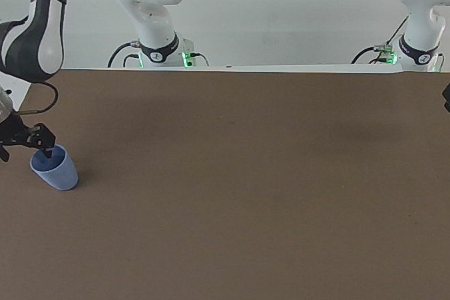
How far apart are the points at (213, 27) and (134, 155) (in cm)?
98.3
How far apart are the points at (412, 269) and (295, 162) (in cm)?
37.4
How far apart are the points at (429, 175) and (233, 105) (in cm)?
56.1
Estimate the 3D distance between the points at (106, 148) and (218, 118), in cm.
30.1
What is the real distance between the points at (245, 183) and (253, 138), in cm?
14.2
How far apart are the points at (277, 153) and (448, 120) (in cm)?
48.9
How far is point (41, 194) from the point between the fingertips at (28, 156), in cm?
10.9
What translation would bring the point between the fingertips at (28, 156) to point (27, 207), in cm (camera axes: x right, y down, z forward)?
-2.4, 12.0, 3.4
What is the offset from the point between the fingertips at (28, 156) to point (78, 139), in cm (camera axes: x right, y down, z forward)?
3.6, -4.4, 15.1
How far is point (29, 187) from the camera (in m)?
0.995
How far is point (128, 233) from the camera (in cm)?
93.2
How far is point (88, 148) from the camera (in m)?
1.068
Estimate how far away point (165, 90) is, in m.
1.193
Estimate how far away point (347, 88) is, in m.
1.209
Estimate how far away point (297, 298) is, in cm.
85.7
